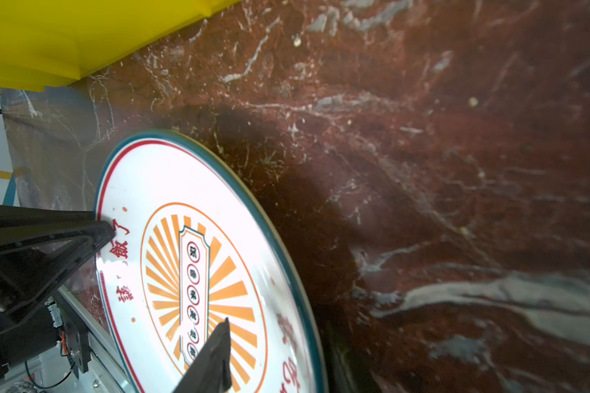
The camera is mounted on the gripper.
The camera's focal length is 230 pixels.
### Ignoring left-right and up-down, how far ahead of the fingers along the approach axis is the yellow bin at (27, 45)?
Around 9.8 centimeters

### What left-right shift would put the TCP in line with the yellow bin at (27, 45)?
14.1 centimeters to the left

